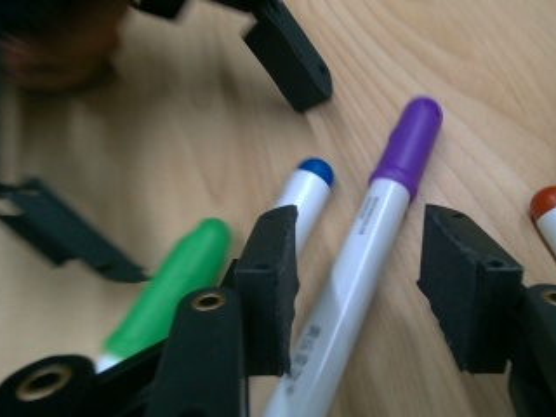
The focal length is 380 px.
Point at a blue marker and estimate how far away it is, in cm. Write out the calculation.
Location: (308, 178)
Edges: (282, 191), (321, 212)
Apparent size = √((321 - 282)² + (212 - 191)²) = 44 px
True size ≈ 1.4 cm
Depth = focal length · true size / apparent size = 380 · 1.4 / 44 = 12.1 cm
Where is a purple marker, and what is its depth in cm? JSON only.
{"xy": [403, 148], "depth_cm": 13.3}
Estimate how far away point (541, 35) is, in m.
0.19
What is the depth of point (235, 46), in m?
0.19
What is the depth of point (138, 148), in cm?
15.3
